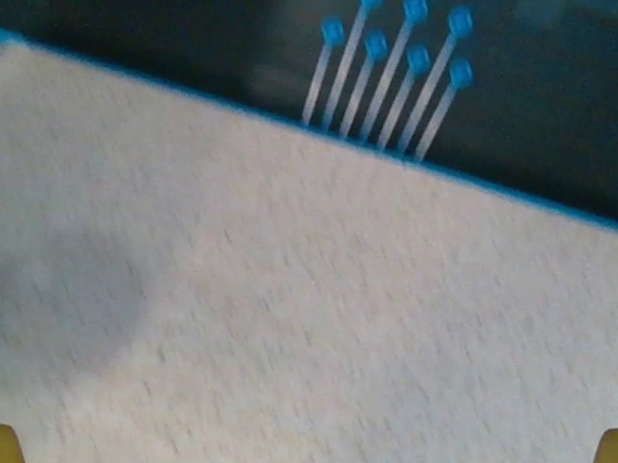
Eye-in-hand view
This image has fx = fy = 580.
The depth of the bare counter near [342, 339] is 38.2 centimetres.
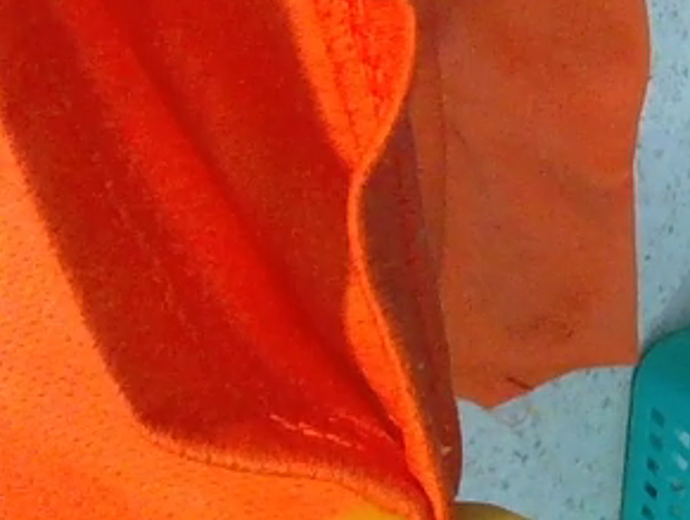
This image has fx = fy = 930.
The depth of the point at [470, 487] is 31.5 centimetres.
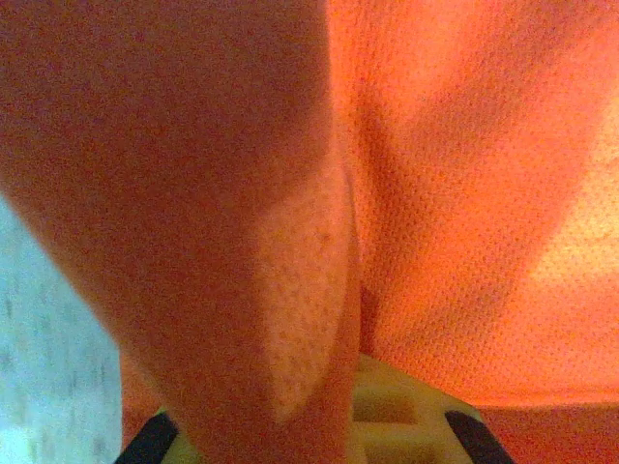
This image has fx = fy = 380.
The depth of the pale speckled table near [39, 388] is 9.7 centimetres.
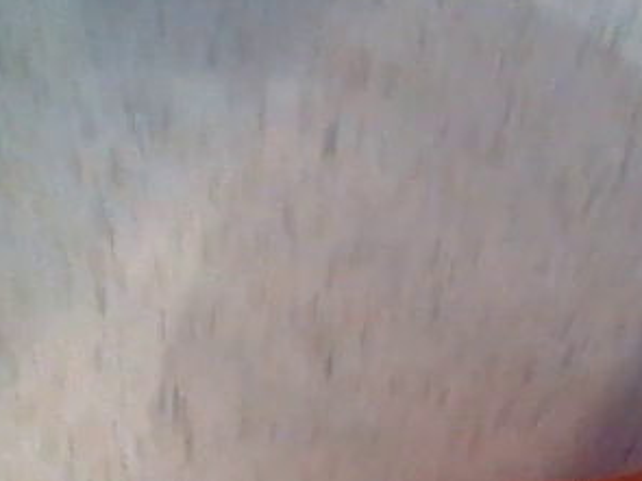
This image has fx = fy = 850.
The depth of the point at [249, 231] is 21.9 centimetres.
